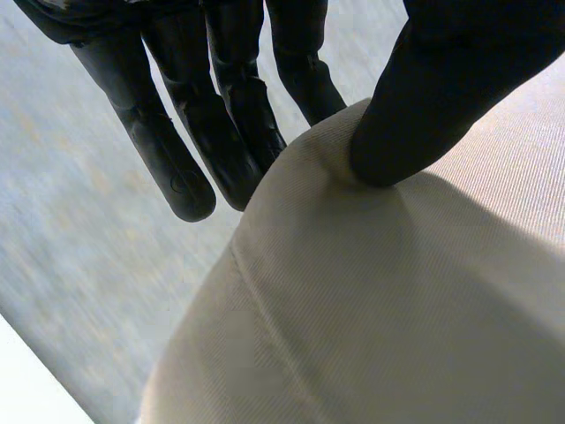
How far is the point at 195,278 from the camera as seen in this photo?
714mm

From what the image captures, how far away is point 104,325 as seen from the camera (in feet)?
2.19

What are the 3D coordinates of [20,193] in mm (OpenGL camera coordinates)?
(-473, 40, -618)

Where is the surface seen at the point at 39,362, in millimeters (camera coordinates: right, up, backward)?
(-445, -269, -626)

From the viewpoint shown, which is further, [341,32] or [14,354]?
[341,32]

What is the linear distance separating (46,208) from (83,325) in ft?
0.76

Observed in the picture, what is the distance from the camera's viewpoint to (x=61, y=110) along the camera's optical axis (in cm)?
63.2

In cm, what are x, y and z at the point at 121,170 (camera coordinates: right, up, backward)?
(-31.2, 8.5, -66.6)

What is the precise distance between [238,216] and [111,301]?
0.30m

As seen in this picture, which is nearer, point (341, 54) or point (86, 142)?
point (86, 142)

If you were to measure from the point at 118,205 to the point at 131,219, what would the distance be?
3.5 cm

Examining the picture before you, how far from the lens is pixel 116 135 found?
661mm

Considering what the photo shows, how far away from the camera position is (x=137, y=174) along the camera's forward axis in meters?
0.67

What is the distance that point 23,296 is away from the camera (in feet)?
2.05

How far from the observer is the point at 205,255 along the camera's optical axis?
719 mm

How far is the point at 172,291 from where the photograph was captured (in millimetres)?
702

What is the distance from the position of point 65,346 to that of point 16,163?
0.35m

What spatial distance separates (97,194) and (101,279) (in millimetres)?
163

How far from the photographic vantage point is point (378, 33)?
0.82 m

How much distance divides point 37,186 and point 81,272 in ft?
0.57

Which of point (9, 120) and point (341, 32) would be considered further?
point (341, 32)
